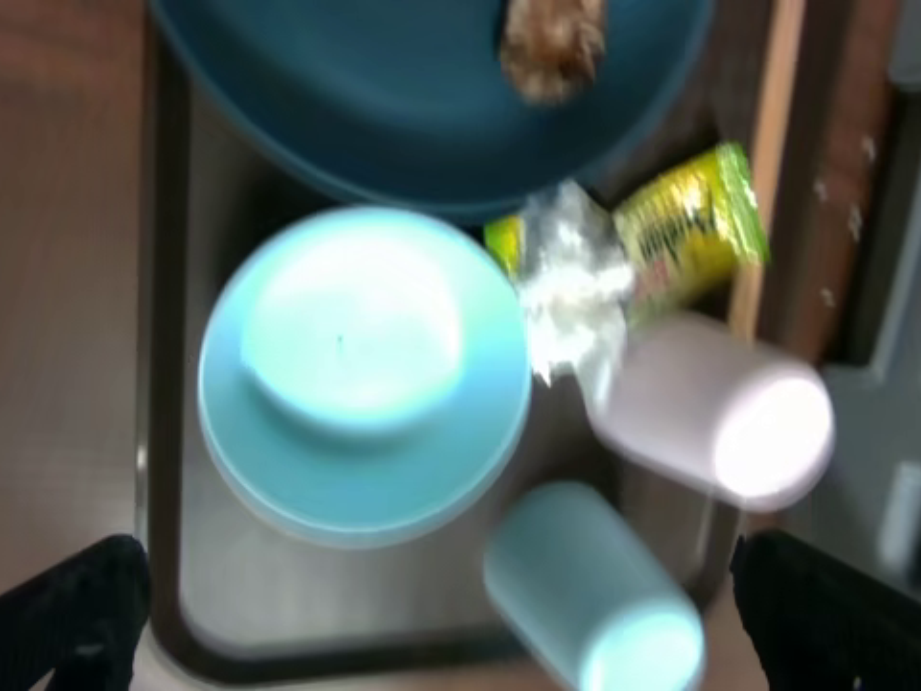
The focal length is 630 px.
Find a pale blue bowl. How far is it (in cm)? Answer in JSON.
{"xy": [359, 467], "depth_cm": 25.3}
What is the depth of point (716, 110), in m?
0.289
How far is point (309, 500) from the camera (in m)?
0.234
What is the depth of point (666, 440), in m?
0.256
